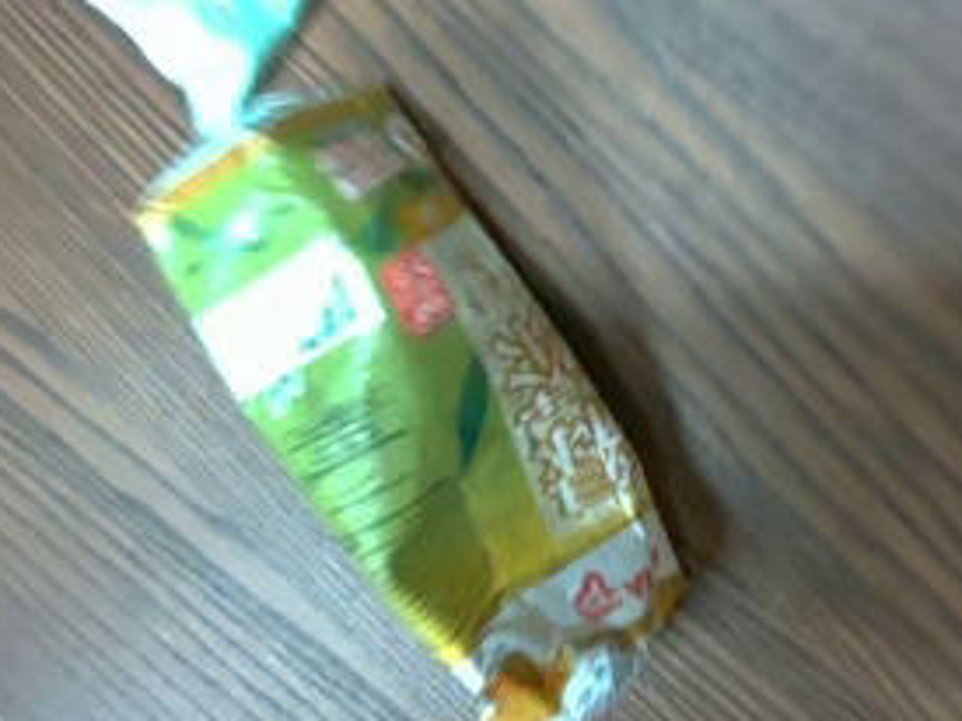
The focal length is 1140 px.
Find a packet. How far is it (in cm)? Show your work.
Location: (414, 393)
Edges: (237, 137), (621, 688)
Size in pixels = √((621 − 237)² + (688 − 137)²) = 672 px
Physical size ≈ 13.5 cm
Distance from the camera = focal length × physical size / size in pixels = 1140 × 13.5 / 672 = 22.9 cm
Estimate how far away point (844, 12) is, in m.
0.211
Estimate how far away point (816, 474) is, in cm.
23.7
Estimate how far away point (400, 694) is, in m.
0.296
